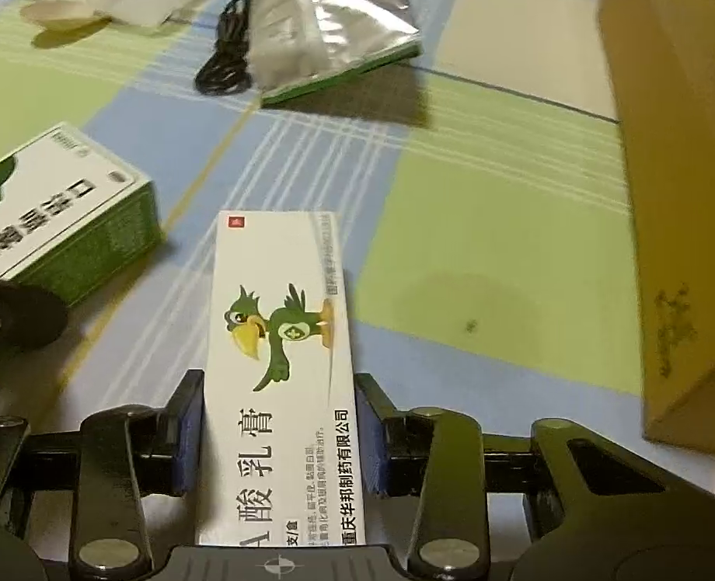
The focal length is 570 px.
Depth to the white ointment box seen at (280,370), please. 137 millimetres
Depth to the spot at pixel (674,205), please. 203 millimetres
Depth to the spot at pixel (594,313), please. 217 millimetres
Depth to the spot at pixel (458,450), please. 87 millimetres
